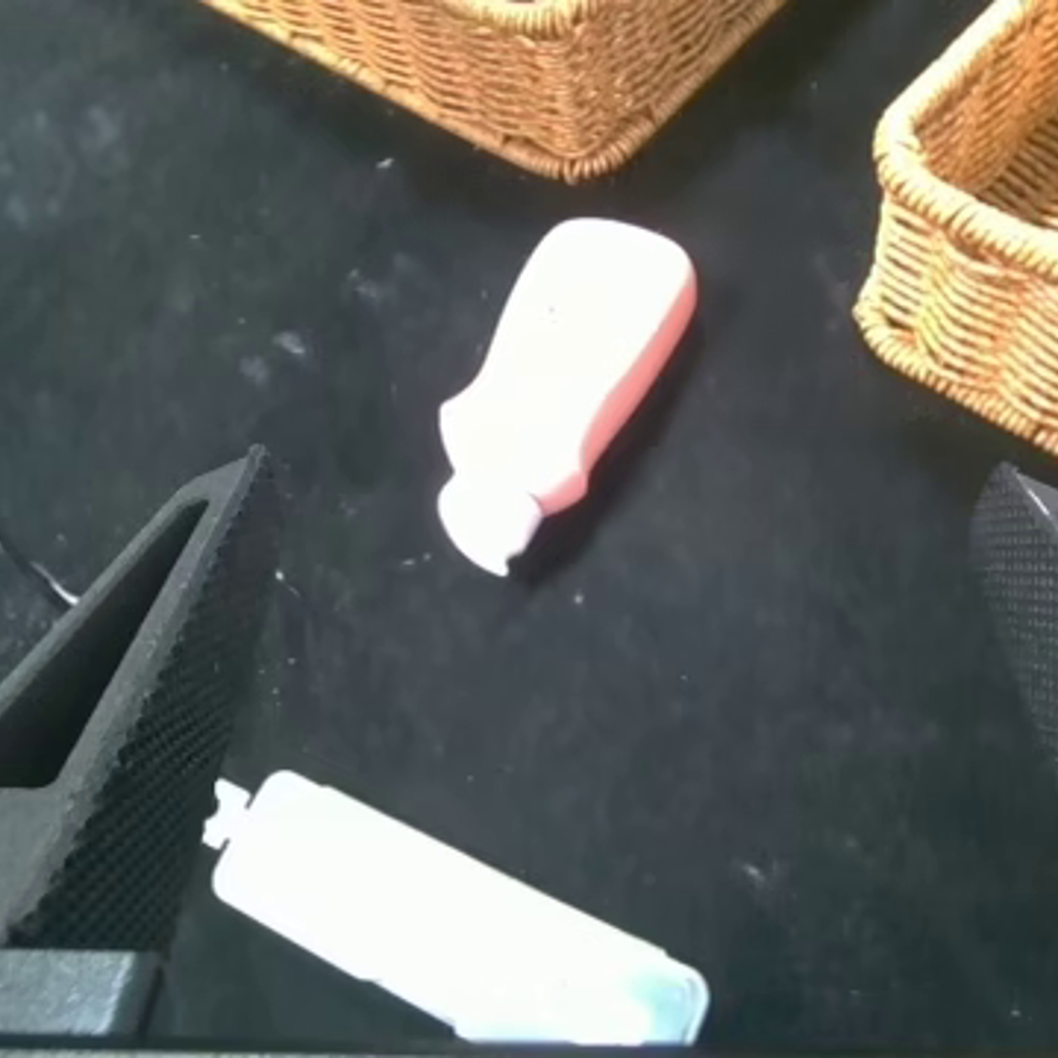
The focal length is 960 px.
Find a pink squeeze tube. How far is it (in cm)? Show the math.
Pixel: (603, 295)
Edges: (456, 545), (645, 230)
Apparent size = sqrt((645 - 456)**2 + (545 - 230)**2) = 367 px
Real size ~ 11.5 cm
Depth = focal length * real size / apparent size = 960 * 11.5 / 367 = 30.1 cm
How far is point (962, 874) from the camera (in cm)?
22.3
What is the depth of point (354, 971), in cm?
23.5
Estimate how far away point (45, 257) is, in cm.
39.1
